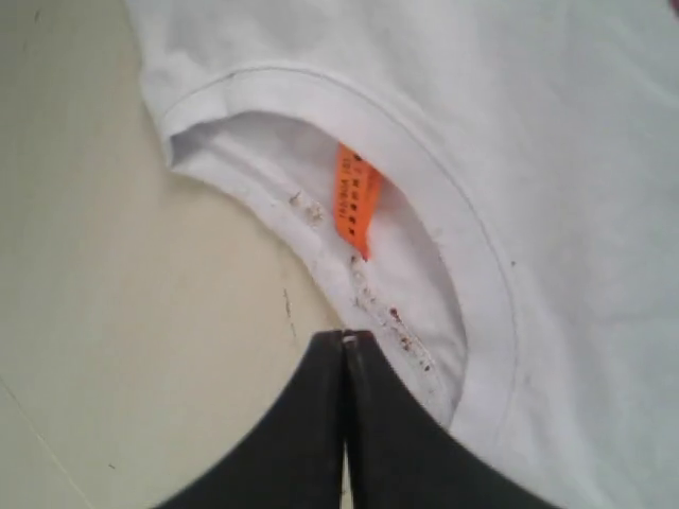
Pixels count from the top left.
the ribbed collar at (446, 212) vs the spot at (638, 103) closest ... spot at (638, 103)
